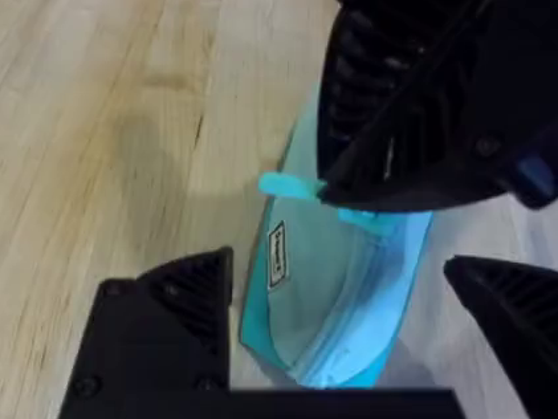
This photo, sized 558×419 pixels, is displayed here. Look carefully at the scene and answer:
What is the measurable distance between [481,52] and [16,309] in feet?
0.794

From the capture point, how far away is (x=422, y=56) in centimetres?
13.7

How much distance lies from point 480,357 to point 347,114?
7.86 inches

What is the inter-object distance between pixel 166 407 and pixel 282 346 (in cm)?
13.1

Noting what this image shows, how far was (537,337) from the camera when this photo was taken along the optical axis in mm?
152

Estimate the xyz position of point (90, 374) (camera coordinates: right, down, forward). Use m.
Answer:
(-0.048, 0.042, 0.119)

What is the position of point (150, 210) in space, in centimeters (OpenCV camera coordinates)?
(-7.9, 0.0, 29.2)

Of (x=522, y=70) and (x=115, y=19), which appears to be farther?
(x=115, y=19)

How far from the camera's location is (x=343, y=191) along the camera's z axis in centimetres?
15.1

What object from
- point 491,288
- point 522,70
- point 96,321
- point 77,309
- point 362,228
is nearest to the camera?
point 522,70

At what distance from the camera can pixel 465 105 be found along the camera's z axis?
111mm

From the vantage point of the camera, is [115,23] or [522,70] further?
[115,23]

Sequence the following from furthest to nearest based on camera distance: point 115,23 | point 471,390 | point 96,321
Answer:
1. point 115,23
2. point 471,390
3. point 96,321

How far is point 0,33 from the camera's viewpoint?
341 mm

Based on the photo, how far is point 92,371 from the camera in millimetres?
120

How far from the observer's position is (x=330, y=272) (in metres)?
0.217

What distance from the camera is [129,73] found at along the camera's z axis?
0.346 metres

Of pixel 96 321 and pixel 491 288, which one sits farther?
pixel 491 288

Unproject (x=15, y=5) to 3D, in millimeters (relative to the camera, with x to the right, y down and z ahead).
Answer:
(-202, -156, 358)

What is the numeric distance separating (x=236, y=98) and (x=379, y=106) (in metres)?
0.222

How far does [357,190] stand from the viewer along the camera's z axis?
146 millimetres

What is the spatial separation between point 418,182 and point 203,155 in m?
0.216

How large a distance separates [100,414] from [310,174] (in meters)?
0.163
